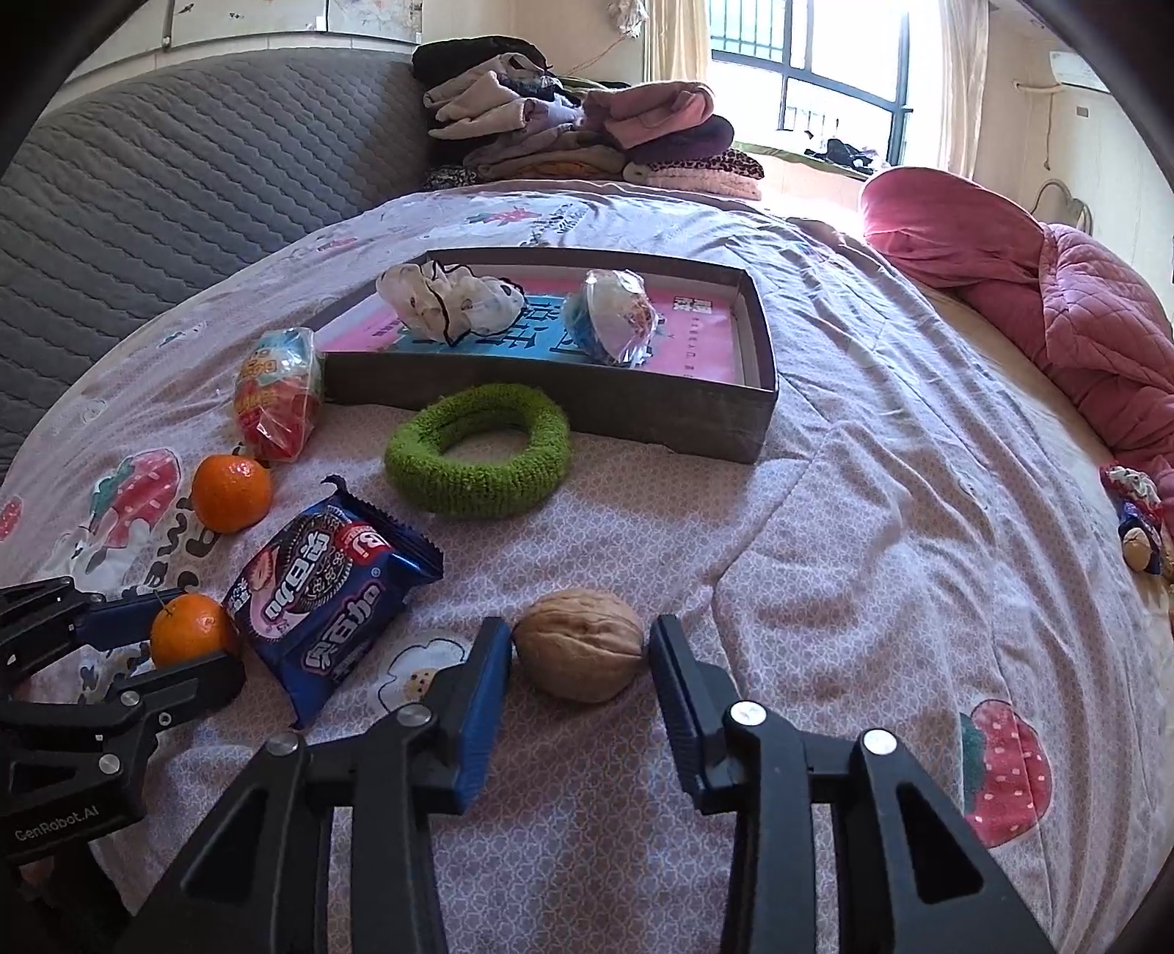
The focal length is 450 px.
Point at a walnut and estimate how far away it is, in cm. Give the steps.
Position in the image: (580, 646)
Edges: (516, 652), (644, 641)
Apparent size = sqrt((644 - 516)^2 + (652 - 641)^2) = 128 px
Physical size ≈ 3.3 cm
Distance from the camera = focal length * physical size / apparent size = 450 * 3.3 / 128 = 11.6 cm
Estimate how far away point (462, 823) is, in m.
0.095
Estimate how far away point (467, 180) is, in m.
1.038
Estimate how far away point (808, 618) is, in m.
0.135
